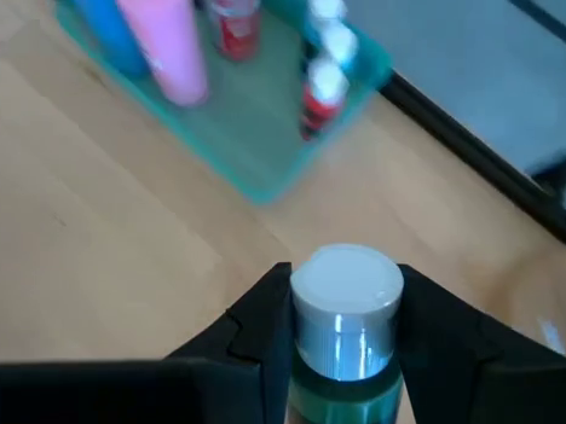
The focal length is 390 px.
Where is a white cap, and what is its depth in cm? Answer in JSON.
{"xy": [347, 282], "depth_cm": 9.2}
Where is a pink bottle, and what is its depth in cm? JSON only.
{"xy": [161, 18], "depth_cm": 27.8}
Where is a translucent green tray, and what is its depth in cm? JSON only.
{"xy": [240, 131], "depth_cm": 39.9}
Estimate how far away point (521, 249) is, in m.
0.402
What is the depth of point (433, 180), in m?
0.409
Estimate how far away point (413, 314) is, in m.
0.085
